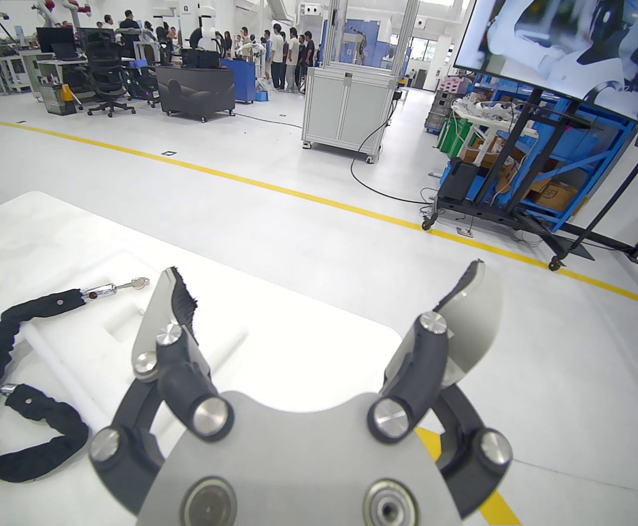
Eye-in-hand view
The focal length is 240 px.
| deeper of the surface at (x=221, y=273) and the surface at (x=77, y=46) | the surface at (x=77, y=46) |
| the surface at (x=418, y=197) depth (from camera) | 2.32 m |
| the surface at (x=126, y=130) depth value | 2.79 m |
